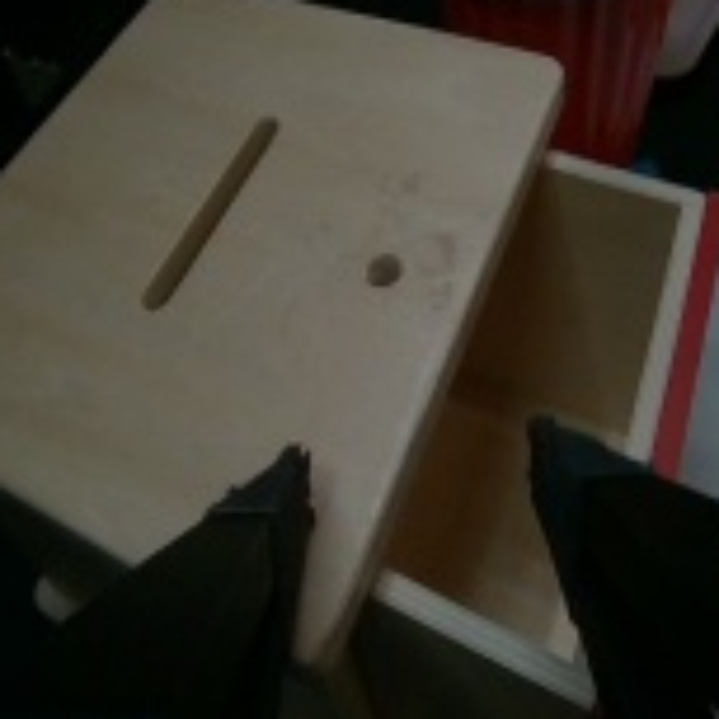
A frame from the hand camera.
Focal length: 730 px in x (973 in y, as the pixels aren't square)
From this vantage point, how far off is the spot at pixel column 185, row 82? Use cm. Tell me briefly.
About 21 cm from the camera.
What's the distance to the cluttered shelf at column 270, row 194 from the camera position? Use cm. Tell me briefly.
I don't see a cluttered shelf.
